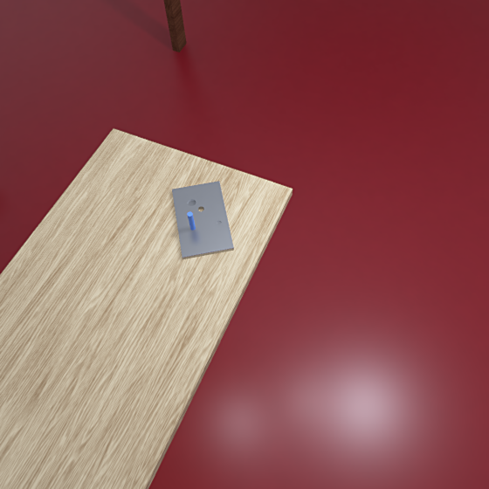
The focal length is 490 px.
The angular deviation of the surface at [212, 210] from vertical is 90 degrees.
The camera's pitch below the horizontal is 60 degrees.
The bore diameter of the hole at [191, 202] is 2.1 cm.
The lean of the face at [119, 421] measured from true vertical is 90 degrees.
